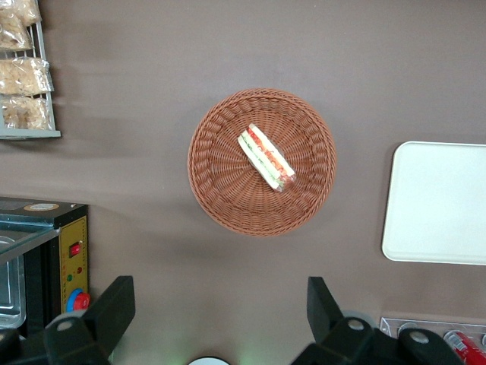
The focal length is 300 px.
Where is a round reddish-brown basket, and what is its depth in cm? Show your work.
Location: (230, 189)
Edge pixels: (190, 147), (333, 176)
Size in pixels = sqrt((333 - 190)**2 + (176 - 147)**2) = 146 px
True size ~ 28.8 cm
Depth = focal length * true size / size in pixels = 300 * 28.8 / 146 = 59.2 cm
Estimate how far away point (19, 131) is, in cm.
56.3
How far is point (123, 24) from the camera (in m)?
0.597
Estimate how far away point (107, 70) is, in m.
0.614
